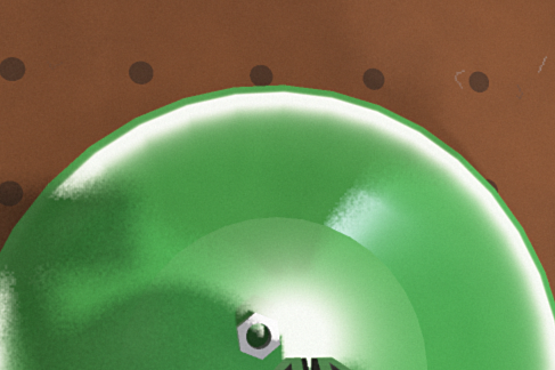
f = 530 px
Should you shift left or right to be lined up with the plate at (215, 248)?
left
Should you shift left or right to be lined up with the nut?
left
Should you shift left or right to be lined up with pixel (516, 260)?
right
How far off is the nut from whoever took this picture? Use metres.
approximately 0.170 m
Determine the vertical component, in the gripper camera image, of the plate's offset from the gripper's pointing line. Use metres.
0.025 m up
